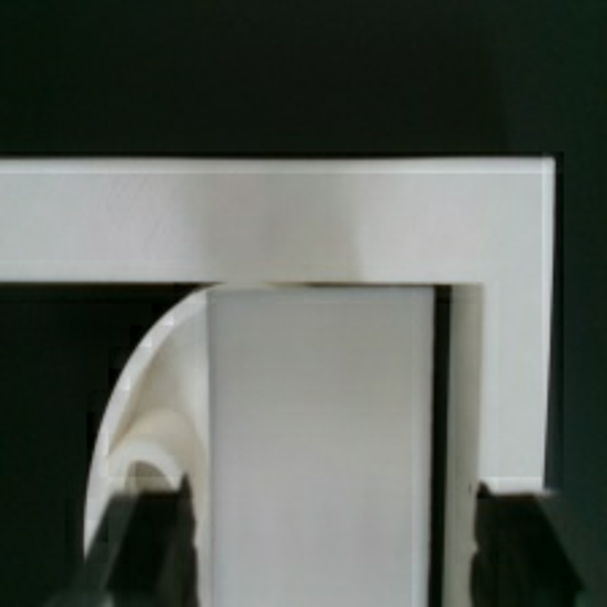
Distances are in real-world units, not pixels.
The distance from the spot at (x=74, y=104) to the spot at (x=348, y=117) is 3.9 inches.
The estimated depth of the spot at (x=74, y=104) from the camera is 6.1 inches.
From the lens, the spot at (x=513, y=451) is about 5.3 inches away.
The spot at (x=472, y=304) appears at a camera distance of 5.5 inches.
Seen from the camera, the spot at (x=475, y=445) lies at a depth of 5.4 inches.
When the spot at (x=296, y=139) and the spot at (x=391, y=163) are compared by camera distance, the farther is the spot at (x=296, y=139).
